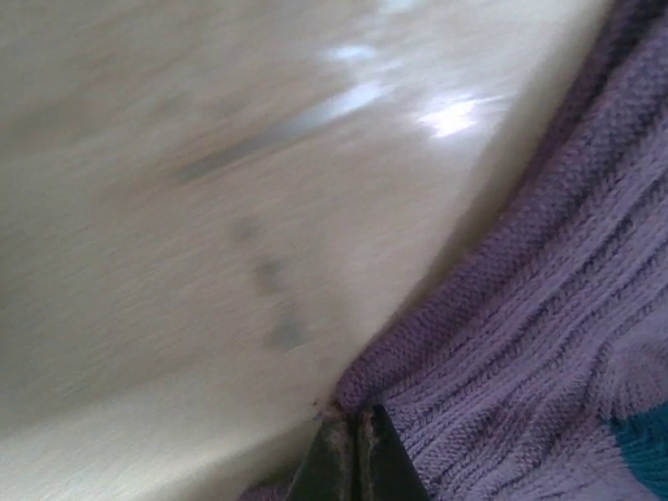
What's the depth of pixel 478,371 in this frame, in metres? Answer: 0.094 metres
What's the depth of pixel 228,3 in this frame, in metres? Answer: 0.050 metres
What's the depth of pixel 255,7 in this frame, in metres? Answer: 0.050 metres
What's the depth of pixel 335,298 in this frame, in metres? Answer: 0.076 metres
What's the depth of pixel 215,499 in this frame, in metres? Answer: 0.098 metres
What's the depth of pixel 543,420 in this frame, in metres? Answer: 0.112 metres
